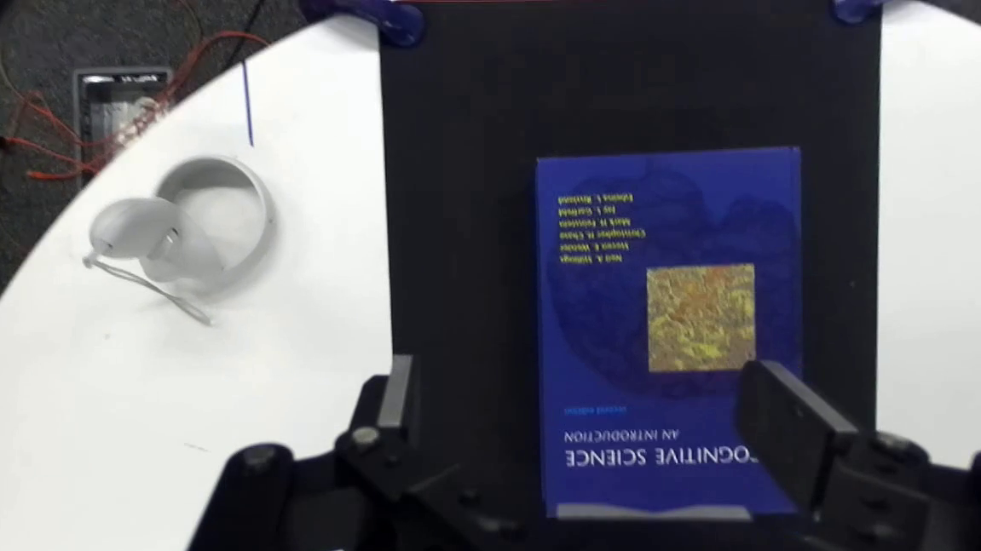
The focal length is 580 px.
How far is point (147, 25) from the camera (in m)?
1.190
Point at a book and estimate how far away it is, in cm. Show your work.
Pixel: (669, 226)
Endpoints: (538, 335), (801, 332)
Size in pixels = √((801 − 538)² + (335 − 332)²) = 263 px
Actual size ≈ 18.1 cm
Depth = focal length × actual size ÷ size in pixels = 580 × 18.1 ÷ 263 = 39.9 cm
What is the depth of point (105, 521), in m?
0.471
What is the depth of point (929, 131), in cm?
43.3
